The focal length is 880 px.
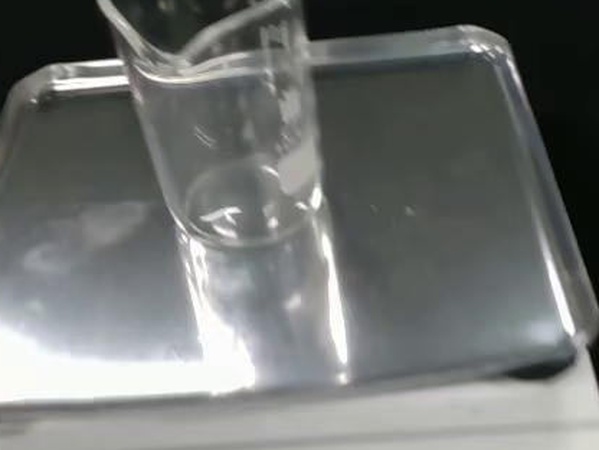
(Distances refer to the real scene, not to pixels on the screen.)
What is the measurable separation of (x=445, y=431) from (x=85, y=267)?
121 millimetres

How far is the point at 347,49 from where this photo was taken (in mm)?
341

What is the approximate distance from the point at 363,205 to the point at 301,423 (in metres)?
0.078

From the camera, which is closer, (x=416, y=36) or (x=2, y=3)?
(x=416, y=36)

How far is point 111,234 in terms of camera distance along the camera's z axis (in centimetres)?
28.3

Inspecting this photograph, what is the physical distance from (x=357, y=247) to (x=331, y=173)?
0.036m

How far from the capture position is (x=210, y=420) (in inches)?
9.17

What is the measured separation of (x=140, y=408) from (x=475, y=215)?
0.113 meters

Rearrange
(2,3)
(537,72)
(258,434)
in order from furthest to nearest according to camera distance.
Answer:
(2,3) → (537,72) → (258,434)

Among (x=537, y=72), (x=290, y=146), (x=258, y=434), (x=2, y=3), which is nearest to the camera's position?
(x=258, y=434)

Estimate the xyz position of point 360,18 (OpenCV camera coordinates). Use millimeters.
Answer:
(30, -100, 424)

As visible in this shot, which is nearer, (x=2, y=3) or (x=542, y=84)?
(x=542, y=84)

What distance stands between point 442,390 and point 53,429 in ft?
0.336

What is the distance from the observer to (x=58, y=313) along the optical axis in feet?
0.855

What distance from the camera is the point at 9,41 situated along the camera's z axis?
484mm

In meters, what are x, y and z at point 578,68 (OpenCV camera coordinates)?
(0.124, -0.069, 0.384)

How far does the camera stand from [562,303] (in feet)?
0.778

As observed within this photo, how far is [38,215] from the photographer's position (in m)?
0.294

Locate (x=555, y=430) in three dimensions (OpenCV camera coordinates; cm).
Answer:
(6.3, 5.1, 21.6)

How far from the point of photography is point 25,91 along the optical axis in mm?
346

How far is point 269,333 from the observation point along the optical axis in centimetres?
24.5

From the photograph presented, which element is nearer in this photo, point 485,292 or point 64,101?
point 485,292
